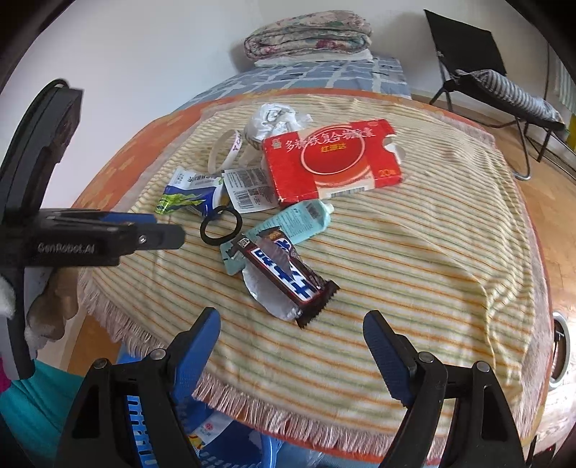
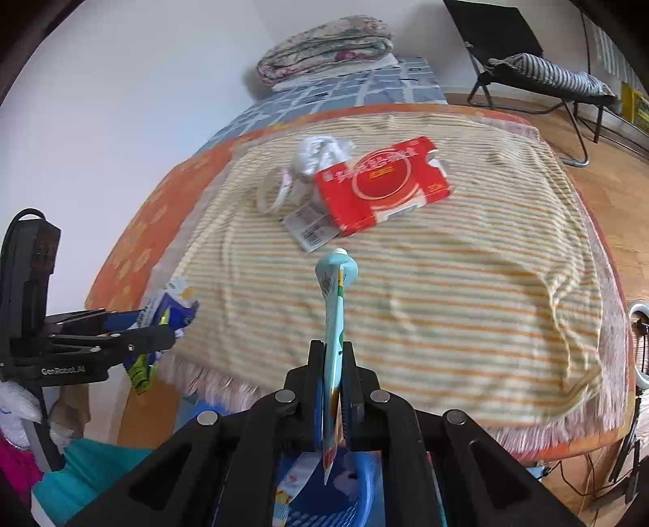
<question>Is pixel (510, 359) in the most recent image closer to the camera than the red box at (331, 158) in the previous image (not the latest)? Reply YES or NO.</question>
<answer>YES</answer>
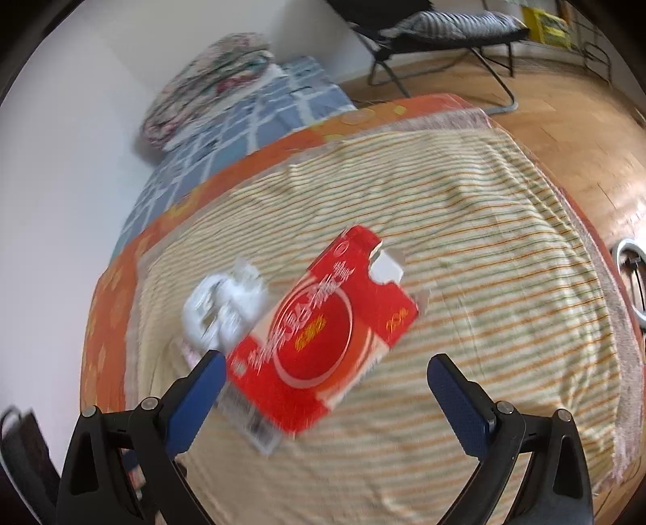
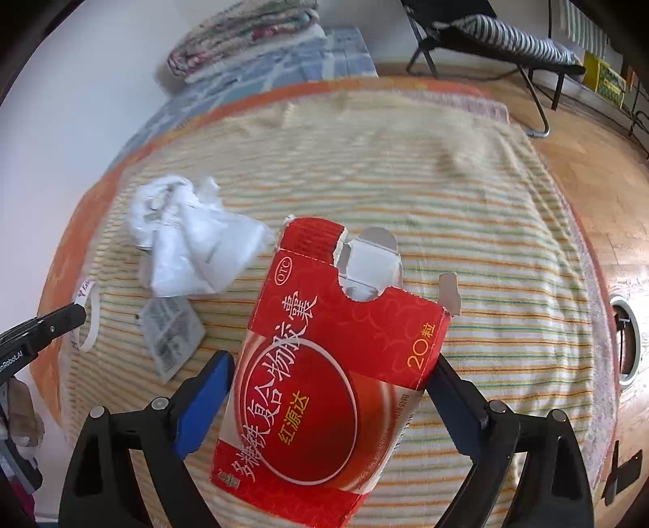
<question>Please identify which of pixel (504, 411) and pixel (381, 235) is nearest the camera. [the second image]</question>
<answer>pixel (504, 411)</answer>
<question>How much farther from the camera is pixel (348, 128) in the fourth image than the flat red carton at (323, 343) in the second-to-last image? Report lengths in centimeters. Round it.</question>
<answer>6 centimetres</answer>
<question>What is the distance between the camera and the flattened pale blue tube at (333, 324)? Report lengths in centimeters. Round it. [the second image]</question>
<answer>11 centimetres</answer>
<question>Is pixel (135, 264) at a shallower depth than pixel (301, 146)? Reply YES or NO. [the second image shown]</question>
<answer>NO</answer>
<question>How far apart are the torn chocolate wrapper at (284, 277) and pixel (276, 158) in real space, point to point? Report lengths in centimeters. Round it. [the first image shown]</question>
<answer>12 centimetres</answer>
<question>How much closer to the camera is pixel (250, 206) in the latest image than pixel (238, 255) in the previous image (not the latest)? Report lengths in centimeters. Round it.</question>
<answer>8 centimetres</answer>
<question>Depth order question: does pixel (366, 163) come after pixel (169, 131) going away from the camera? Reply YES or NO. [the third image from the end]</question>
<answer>NO</answer>
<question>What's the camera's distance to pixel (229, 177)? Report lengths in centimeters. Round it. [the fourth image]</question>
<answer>23 centimetres</answer>
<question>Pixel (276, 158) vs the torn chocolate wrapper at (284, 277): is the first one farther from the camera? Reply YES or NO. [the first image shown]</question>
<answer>YES</answer>
